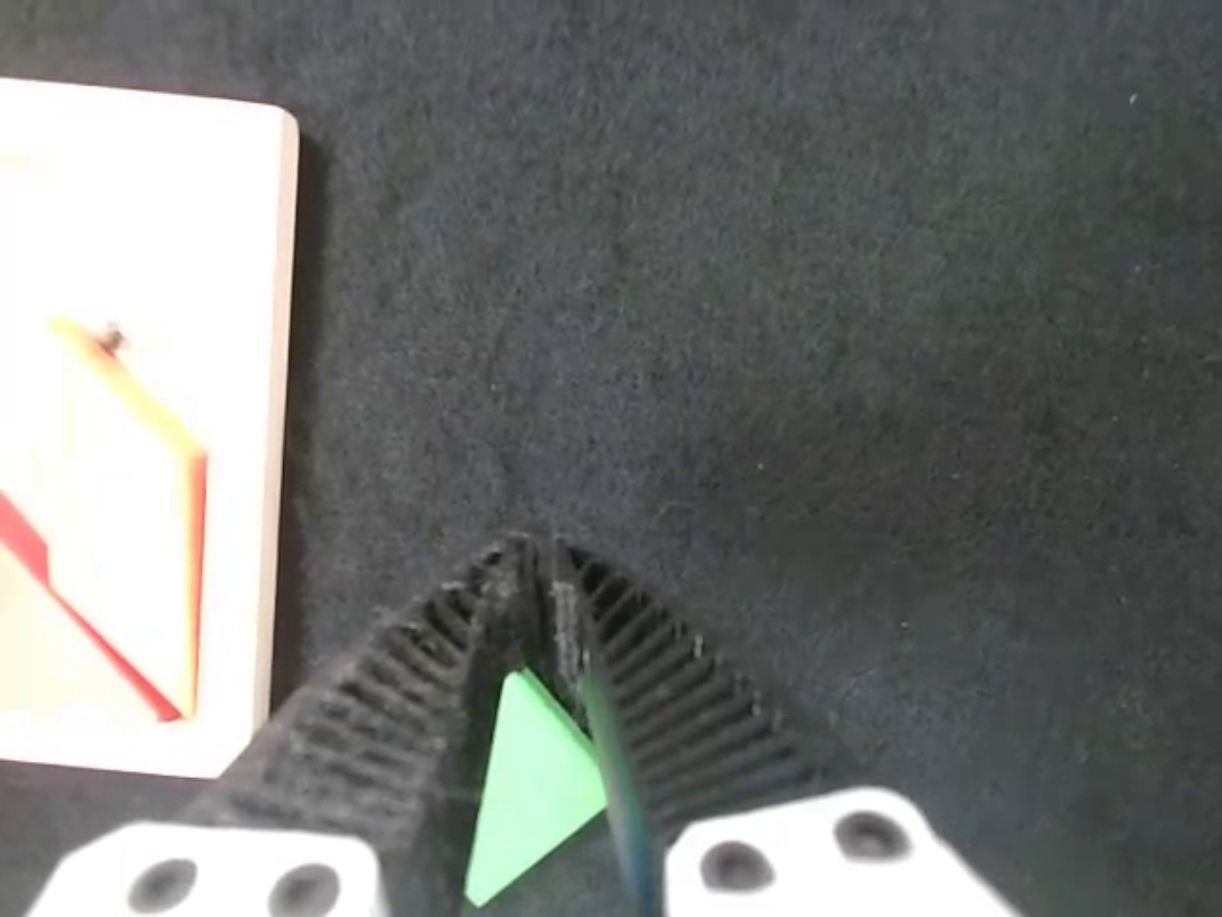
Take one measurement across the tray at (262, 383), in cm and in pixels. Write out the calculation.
Real span ≈ 12.2 cm
Opposite edges: (123, 770), (150, 92)
Apparent span = √((150 - 123)² + (770 - 92)²) = 679 px
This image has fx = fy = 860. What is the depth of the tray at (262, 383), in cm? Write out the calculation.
Depth = focal length × real span / apparent span = 860 × 12.2 / 679 = 15.5 cm
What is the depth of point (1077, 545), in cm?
16.7
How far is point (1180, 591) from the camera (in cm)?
16.8
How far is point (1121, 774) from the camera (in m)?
0.170
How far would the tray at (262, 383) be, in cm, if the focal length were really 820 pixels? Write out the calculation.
Depth = focal length × real span / apparent span = 820 × 12.2 / 679 = 14.7 cm
